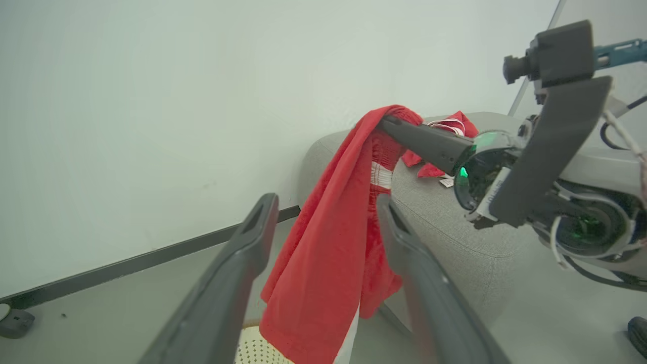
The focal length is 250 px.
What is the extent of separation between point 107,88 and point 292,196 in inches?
20.93

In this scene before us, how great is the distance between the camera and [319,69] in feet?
2.108

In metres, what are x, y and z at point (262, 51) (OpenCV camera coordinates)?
(-0.137, -0.312, 0.541)

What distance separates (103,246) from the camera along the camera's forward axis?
55.1cm

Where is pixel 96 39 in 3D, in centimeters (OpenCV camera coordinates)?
(-37.4, -25.1, 38.1)

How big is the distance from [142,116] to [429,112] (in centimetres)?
98.7

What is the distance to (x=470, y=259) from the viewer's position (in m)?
0.399

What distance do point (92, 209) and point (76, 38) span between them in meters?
0.327

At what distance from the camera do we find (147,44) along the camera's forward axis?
0.423 metres

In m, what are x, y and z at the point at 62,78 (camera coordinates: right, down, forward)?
(-0.432, -0.187, 0.380)

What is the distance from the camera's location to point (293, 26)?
0.551 meters

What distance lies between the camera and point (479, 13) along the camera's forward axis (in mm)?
878

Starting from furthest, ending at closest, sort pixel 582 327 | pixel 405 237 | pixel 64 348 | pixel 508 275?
pixel 582 327 → pixel 64 348 → pixel 508 275 → pixel 405 237

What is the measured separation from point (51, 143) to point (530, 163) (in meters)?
0.668

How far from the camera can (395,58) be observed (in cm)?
76.7

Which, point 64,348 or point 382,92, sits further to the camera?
point 382,92

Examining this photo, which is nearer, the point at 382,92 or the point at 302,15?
the point at 302,15

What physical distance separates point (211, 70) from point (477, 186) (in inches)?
21.09

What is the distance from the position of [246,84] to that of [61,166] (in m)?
0.390

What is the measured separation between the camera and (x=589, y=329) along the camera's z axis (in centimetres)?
62.1

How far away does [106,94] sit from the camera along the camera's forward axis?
0.425m

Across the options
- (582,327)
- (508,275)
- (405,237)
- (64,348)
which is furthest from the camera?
(582,327)

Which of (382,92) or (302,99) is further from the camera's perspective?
(382,92)
